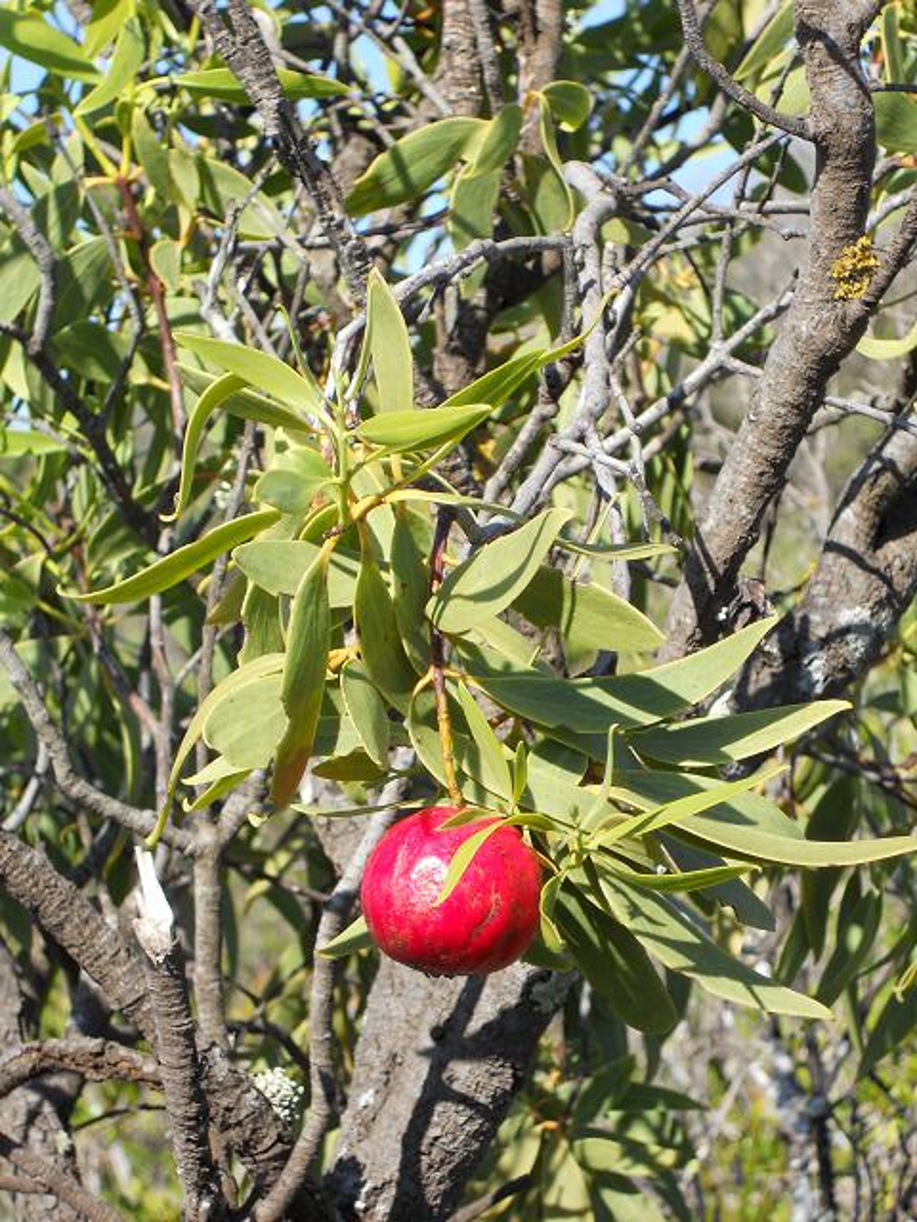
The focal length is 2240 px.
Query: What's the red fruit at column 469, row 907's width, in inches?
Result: 1.1 inches.
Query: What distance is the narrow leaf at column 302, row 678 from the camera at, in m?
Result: 0.327 meters.
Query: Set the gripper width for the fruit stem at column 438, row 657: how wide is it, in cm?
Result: 0.2 centimeters.
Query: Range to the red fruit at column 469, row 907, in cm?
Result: 33.8 centimeters.
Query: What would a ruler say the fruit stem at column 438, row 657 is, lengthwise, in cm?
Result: 4.6 centimeters.
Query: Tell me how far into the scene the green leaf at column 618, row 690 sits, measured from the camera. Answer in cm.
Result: 35.5 centimeters.
